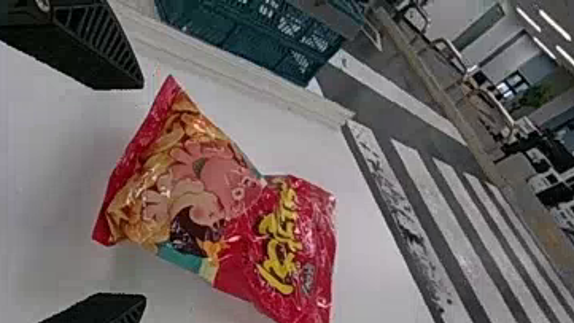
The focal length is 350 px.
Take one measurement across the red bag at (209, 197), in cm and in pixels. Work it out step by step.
Physical size: about 21.3 cm
Endpoints: (124, 153), (333, 262)
Size in the image = sqrt((333 - 124)^2 + (262 - 153)^2) = 236 px
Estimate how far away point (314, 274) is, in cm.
30.8
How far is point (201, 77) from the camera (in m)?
0.472
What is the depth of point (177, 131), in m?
0.279
